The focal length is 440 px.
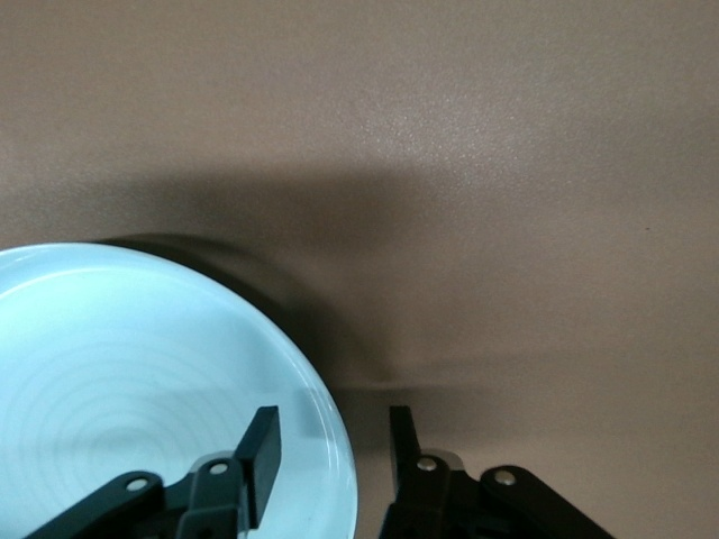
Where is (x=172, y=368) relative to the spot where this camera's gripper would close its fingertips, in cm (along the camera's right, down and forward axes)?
(-6.1, -2.3, 0.1)

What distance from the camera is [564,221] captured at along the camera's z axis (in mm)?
153

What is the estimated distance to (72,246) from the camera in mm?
145

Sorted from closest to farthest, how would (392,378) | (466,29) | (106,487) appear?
(106,487) → (466,29) → (392,378)

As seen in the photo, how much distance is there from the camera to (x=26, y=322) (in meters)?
0.161

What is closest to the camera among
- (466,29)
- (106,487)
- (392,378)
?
(106,487)

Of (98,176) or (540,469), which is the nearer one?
(98,176)

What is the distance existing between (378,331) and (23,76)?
15.1 cm

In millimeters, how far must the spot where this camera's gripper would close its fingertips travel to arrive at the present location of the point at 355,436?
13

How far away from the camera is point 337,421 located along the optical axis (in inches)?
6.18

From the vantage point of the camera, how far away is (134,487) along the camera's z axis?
10.6cm

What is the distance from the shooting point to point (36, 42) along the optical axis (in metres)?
0.144

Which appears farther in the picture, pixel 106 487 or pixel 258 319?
pixel 258 319

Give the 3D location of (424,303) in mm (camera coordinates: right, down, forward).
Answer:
(23, 12, 161)

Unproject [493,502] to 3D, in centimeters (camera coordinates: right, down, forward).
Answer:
(3.2, 5.6, 10.4)

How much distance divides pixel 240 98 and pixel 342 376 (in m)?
0.107

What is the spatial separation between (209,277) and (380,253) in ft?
0.196

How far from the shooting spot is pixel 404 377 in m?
0.167

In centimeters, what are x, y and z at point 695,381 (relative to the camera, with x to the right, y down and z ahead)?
(12.8, 4.2, 16.5)

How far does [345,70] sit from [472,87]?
0.043 m

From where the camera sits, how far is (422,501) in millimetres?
97

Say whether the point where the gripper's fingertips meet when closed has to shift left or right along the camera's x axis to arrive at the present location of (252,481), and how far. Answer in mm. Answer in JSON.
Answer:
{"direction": "left", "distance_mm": 21}

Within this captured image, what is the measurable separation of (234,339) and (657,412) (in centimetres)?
16.5

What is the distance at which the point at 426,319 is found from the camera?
0.531 feet

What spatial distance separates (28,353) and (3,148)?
75 mm

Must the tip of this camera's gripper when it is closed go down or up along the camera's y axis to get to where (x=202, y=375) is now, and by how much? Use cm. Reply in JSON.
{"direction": "up", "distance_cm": 2.0}

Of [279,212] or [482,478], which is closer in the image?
[482,478]
